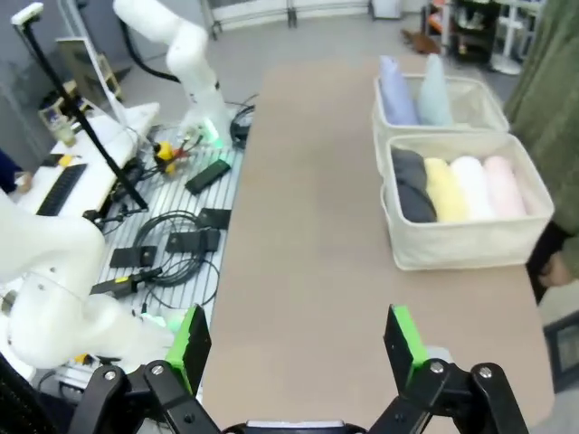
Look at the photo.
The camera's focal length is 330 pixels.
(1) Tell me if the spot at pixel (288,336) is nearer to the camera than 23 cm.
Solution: No.
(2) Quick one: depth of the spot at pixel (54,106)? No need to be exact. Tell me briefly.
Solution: From where the picture was taken, the spot at pixel (54,106) is about 114 cm away.
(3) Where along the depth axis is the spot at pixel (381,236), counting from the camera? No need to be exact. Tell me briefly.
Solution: The distance from the camera to the spot at pixel (381,236) is 62 cm.
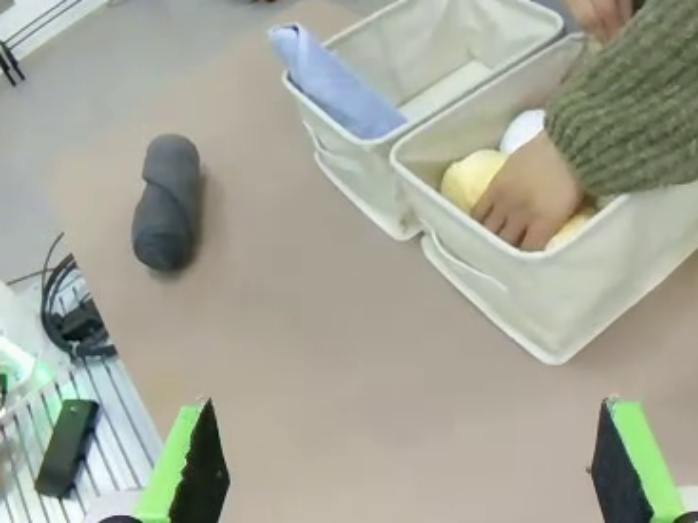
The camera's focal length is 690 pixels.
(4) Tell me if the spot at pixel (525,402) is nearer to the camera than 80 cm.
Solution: Yes.
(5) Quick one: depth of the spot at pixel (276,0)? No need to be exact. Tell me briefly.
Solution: From where the picture was taken, the spot at pixel (276,0) is about 327 cm away.
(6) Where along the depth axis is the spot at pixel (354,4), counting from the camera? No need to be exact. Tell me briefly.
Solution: The distance from the camera to the spot at pixel (354,4) is 298 cm.
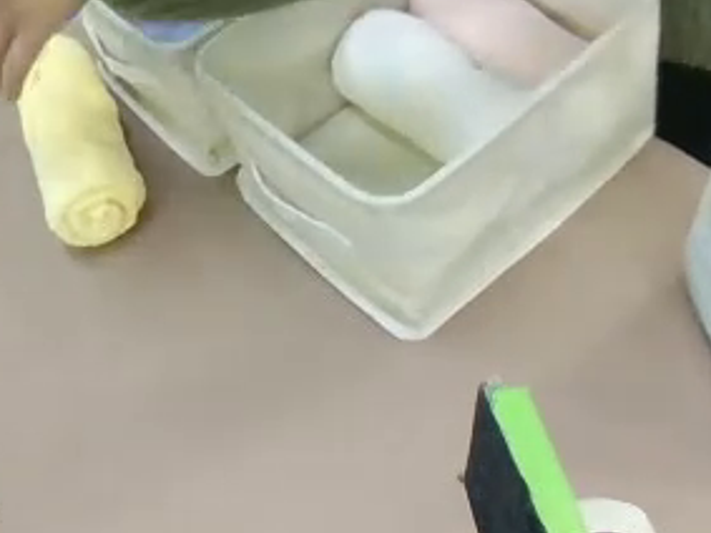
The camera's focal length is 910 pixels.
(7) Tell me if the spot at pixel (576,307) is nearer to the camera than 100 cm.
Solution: Yes.
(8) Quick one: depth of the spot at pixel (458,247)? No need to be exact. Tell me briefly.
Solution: From where the picture was taken, the spot at pixel (458,247) is about 58 cm away.
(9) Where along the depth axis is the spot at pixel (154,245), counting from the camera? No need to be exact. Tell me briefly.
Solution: The distance from the camera to the spot at pixel (154,245) is 72 cm.
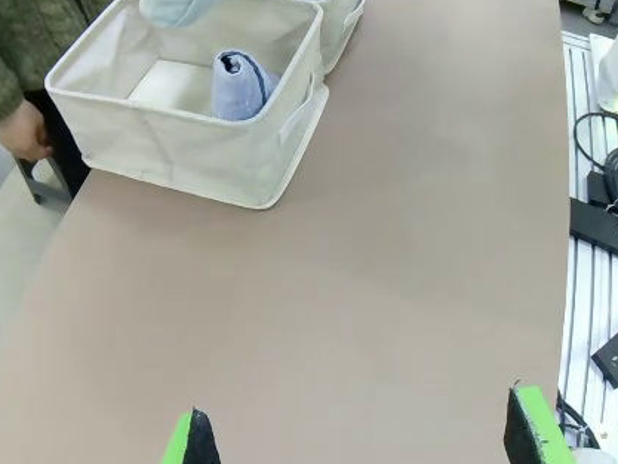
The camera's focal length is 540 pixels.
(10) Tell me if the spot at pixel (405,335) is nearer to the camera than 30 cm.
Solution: No.
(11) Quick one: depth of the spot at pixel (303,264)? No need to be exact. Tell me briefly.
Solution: From where the picture was taken, the spot at pixel (303,264) is about 58 cm away.
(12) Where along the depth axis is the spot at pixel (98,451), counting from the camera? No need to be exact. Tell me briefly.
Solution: The distance from the camera to the spot at pixel (98,451) is 47 cm.
